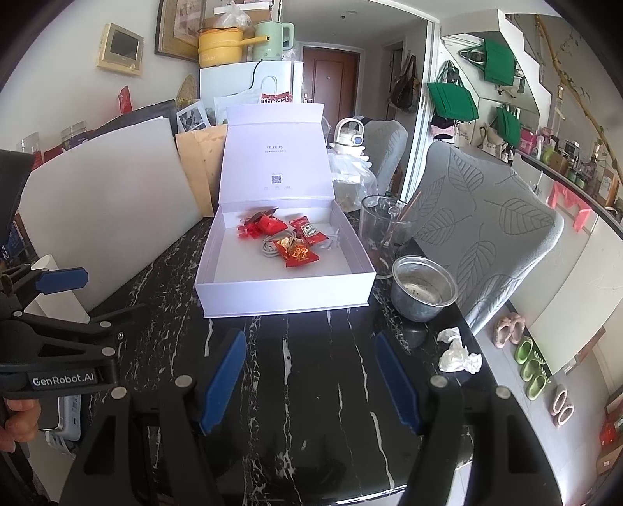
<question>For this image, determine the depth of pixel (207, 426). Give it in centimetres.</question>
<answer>6.2 cm</answer>
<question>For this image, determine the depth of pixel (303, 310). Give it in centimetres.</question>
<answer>31.0 cm</answer>
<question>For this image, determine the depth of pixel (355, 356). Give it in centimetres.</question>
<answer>26.5 cm</answer>
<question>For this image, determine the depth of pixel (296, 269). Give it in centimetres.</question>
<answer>37.2 cm</answer>
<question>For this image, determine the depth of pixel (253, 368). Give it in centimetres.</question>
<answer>24.5 cm</answer>
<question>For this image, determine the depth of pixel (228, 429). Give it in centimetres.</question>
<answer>18.8 cm</answer>
